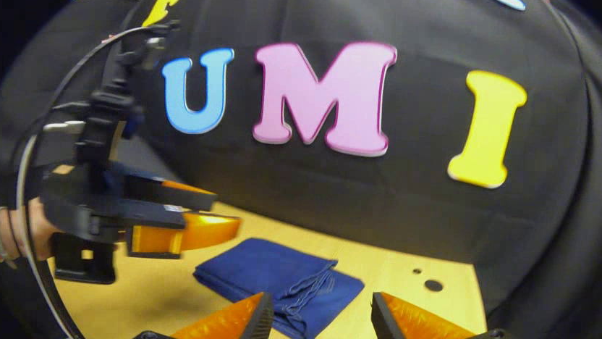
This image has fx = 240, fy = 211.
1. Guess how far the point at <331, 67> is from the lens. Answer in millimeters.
509 millimeters.
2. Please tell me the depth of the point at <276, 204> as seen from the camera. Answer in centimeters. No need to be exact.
73 centimeters.
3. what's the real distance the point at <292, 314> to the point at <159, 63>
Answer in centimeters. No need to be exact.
100 centimeters.
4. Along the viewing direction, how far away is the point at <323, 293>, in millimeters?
429 millimeters.
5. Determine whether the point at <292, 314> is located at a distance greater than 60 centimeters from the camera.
No.
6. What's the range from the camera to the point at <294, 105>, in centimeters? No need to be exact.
57 centimeters.
